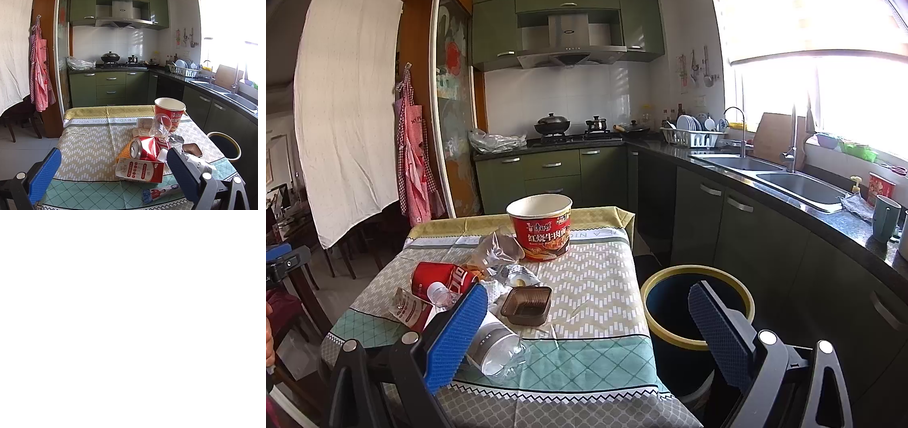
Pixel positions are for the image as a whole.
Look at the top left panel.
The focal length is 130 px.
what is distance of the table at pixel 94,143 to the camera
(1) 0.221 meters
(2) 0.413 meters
(2)
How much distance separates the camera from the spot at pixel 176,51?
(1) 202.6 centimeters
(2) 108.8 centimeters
(1)
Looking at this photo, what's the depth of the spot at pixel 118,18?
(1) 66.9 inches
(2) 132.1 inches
(1)
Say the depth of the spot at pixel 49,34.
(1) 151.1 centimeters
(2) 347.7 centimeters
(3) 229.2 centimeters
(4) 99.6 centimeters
(4)
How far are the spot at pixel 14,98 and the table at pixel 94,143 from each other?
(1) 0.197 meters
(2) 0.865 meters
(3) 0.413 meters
(2)
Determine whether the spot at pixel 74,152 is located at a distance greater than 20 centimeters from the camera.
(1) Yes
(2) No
(1)
